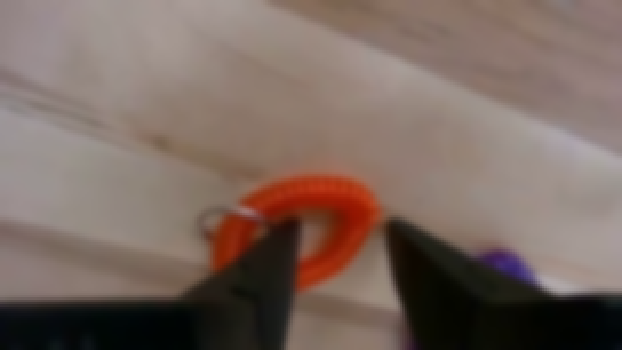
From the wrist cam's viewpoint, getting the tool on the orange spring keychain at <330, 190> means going up.
